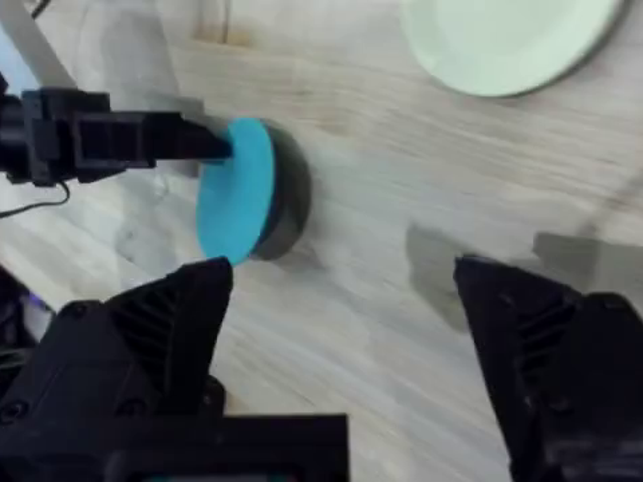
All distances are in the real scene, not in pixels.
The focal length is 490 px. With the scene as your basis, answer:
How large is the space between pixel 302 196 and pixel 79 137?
15.3 cm

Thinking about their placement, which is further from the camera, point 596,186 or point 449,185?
point 449,185

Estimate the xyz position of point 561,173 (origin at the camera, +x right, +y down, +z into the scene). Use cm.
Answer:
(12.3, -3.5, 24.5)

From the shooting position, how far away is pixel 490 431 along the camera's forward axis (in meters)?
0.289

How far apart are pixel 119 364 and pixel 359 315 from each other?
0.220 meters

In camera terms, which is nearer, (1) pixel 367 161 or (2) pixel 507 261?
(2) pixel 507 261

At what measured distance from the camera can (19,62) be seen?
0.339 m

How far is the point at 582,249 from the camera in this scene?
24.4 cm

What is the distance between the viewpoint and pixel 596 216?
9.37 inches

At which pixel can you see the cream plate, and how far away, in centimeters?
(509, 42), 24.8 centimeters

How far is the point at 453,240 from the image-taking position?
0.943 ft

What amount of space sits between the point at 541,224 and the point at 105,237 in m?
0.451

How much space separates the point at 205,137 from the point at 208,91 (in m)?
0.062

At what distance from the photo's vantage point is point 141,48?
1.490ft

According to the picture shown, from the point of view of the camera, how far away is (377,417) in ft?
1.120

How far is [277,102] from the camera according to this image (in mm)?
359

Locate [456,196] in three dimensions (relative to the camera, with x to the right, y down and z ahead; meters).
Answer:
(0.079, -0.026, 0.283)

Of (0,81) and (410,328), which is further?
(0,81)
